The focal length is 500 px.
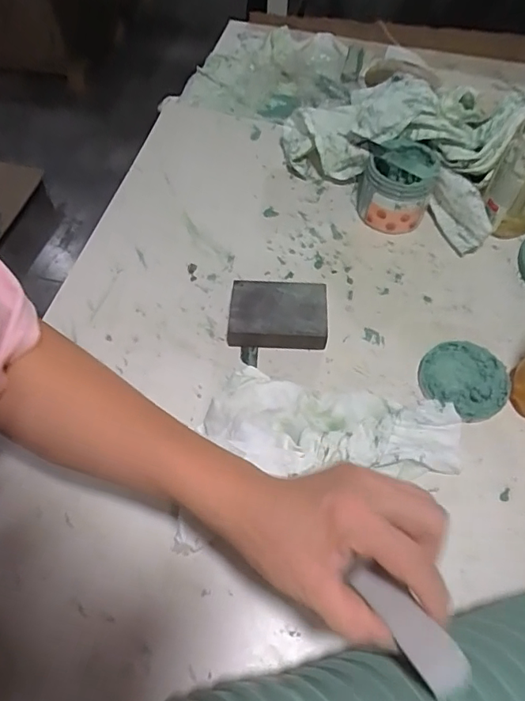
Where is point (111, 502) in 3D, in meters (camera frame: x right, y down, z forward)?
(-0.129, 0.130, 0.426)

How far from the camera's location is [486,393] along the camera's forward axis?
471 mm

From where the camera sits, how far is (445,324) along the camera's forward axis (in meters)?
0.532

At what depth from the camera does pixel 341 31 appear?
0.827m

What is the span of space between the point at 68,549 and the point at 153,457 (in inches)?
6.14

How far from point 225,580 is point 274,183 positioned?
468 millimetres

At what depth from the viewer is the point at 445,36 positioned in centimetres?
80.1

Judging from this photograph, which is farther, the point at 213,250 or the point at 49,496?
the point at 213,250

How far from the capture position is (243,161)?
2.185 ft

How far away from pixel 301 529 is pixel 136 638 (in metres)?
0.193

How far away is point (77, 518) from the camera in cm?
41.9

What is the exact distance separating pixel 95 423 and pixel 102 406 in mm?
12

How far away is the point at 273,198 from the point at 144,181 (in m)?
0.175

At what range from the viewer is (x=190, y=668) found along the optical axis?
1.202 ft

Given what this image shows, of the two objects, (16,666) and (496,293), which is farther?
(496,293)

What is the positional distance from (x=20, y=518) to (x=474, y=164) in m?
0.573

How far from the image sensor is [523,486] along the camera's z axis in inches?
17.42

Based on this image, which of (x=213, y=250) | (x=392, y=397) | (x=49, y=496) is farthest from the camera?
(x=213, y=250)

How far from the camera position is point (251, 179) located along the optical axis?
0.650 m

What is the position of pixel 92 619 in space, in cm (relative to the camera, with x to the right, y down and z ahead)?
(-13.0, 20.5, 38.0)

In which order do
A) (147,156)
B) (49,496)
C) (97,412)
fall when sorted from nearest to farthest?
(97,412)
(49,496)
(147,156)

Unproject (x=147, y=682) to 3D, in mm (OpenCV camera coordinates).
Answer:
(-83, 240, 360)

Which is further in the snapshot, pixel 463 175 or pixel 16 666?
pixel 463 175
